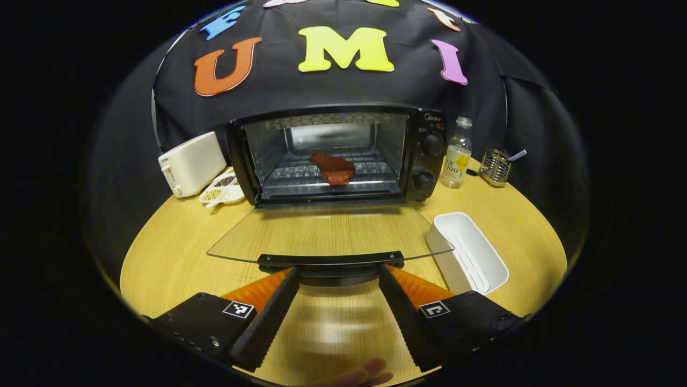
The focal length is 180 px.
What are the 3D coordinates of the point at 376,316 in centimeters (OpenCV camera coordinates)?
(3.7, 14.4, 13.8)

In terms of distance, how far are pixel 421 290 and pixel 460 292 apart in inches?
3.77

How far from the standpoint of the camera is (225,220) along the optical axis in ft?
0.906

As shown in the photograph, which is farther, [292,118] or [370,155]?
[370,155]

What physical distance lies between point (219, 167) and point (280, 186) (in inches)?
13.51

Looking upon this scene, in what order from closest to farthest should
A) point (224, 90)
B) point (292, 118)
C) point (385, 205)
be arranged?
1. point (292, 118)
2. point (385, 205)
3. point (224, 90)

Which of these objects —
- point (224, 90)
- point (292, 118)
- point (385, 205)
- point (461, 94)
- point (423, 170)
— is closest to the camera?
point (292, 118)

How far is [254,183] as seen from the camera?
0.256 metres

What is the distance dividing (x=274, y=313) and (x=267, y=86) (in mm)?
629

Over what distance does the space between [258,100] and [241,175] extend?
1.284ft

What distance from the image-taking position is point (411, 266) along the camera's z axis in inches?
7.52

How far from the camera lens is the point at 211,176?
1.305 ft

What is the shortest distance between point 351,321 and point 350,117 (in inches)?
10.82

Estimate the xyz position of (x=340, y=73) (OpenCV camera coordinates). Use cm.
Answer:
(-0.6, -45.3, 42.3)

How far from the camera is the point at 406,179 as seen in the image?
10.14 inches

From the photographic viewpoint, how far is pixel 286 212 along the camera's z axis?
0.297 m

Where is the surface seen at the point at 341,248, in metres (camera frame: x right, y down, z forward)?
(-0.001, 0.080, 0.226)

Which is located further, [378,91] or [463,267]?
[378,91]

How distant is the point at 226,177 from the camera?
40.2 centimetres

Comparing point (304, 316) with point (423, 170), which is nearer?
point (304, 316)

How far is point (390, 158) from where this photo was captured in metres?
0.297

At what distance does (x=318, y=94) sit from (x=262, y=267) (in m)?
0.545

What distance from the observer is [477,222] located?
0.241 metres
